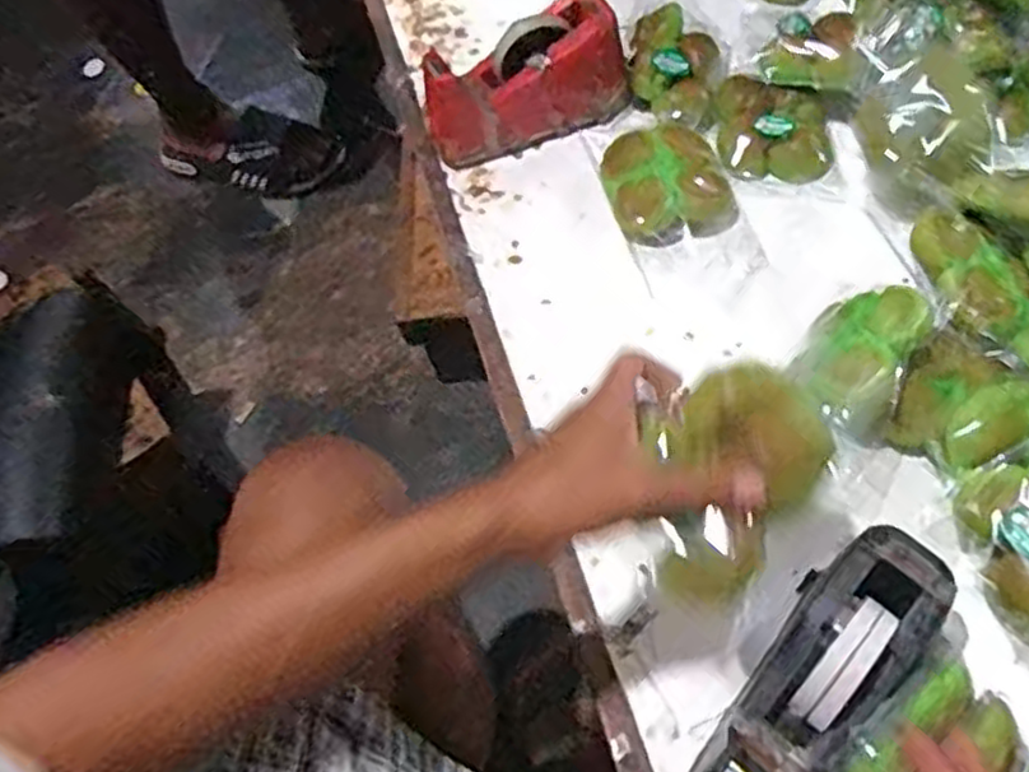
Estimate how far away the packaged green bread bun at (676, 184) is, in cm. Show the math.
Endpoints: (658, 123), (699, 237)
Real size ≈ 11.3 cm
Apparent size = √((699 - 658)² + (237 - 123)²) = 121 px
Focal length ≈ 870 px
Depth = focal length × real size / apparent size = 870 × 11.3 / 121 = 81.2 cm
